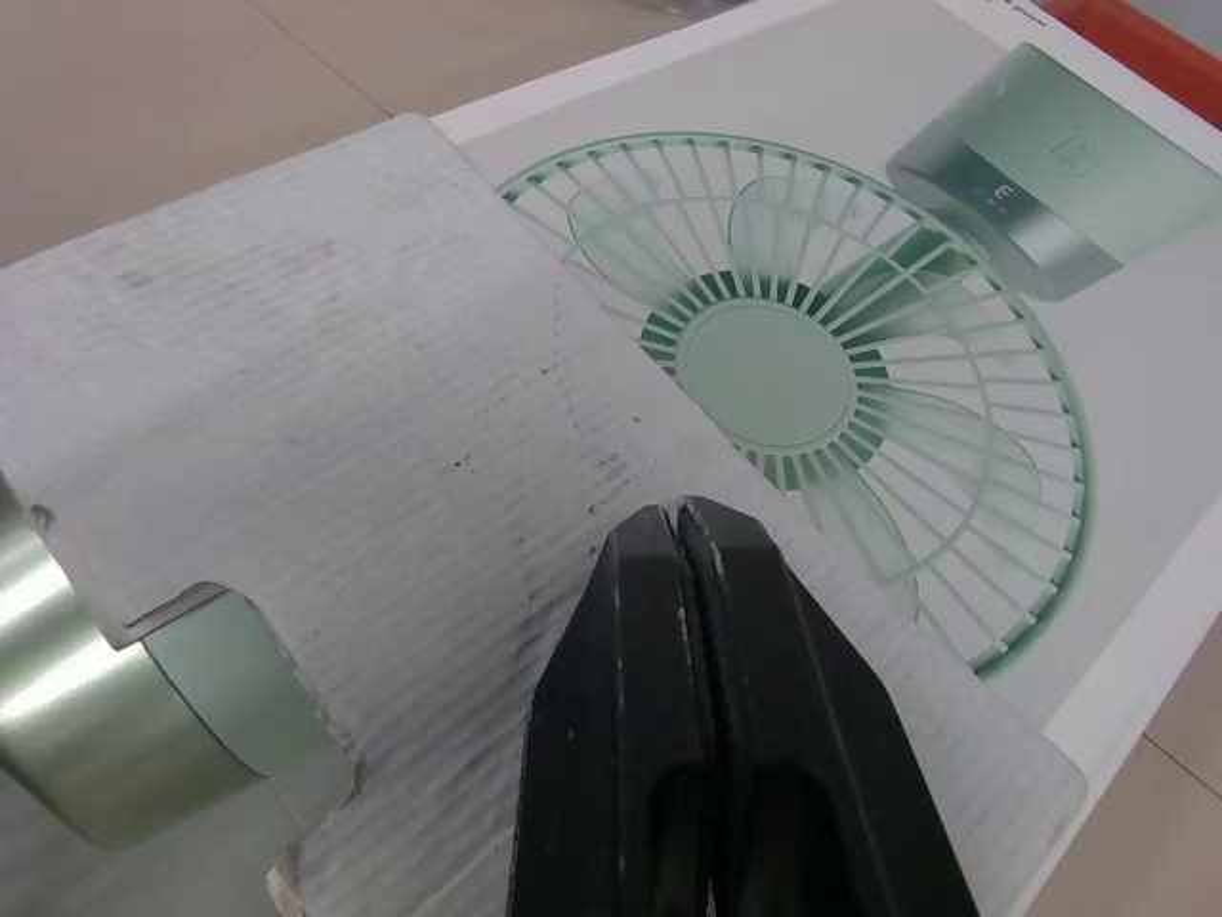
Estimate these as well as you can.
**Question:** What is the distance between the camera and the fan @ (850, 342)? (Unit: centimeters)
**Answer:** Approx. 12.4 centimeters.

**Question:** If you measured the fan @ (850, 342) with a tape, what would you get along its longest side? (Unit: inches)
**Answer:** Approx. 4.1 inches.

